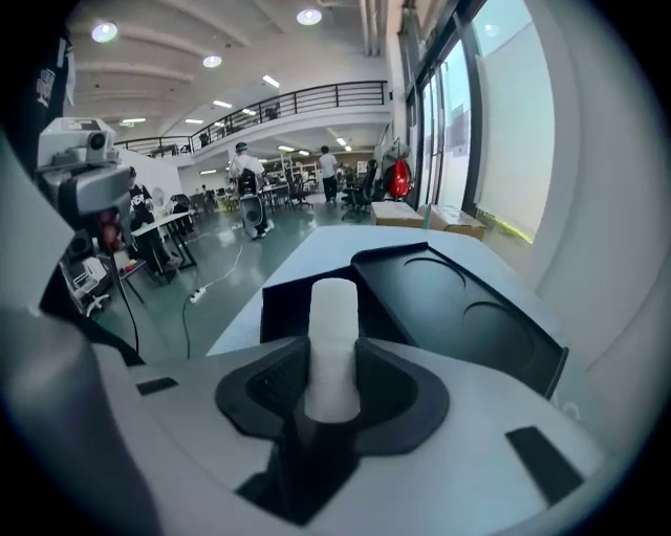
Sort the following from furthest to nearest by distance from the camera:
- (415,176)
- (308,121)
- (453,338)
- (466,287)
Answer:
(308,121), (415,176), (466,287), (453,338)

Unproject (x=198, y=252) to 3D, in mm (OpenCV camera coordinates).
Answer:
(-2350, -198, 2191)

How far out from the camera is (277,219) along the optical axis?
11.119 ft

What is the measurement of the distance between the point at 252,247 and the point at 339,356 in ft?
8.186

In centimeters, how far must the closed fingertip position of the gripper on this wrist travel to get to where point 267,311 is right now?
11.7

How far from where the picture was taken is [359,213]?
10.617 ft

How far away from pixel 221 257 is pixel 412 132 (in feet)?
12.854

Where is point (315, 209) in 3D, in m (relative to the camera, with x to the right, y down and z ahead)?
(-0.564, -1.417, 3.960)

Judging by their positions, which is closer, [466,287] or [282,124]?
[466,287]

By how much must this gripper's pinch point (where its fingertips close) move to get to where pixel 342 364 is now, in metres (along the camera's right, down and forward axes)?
(0.010, 0.009, -0.018)

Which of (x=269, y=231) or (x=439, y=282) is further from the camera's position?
(x=269, y=231)

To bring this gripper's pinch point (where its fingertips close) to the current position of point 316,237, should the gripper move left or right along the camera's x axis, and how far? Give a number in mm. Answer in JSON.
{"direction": "left", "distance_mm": 61}

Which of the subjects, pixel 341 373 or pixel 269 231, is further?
pixel 269 231

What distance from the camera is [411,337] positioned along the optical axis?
0.387 feet

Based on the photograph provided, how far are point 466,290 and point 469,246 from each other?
384 millimetres

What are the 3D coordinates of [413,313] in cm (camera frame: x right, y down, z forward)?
(7.4, 4.8, 14.1)

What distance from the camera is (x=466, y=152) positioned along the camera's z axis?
101.2cm

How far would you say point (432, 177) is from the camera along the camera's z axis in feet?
5.724

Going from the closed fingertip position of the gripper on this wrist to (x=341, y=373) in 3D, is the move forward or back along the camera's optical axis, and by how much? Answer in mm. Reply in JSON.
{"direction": "back", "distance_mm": 20}

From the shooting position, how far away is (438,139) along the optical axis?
142.1 cm

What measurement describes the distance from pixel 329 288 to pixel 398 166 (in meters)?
2.924

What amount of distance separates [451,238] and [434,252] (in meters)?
0.343

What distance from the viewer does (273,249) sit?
2134 mm

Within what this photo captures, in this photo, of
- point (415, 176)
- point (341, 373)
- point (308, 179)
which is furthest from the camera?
point (308, 179)

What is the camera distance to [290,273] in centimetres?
33.9

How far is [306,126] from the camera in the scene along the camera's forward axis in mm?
3501
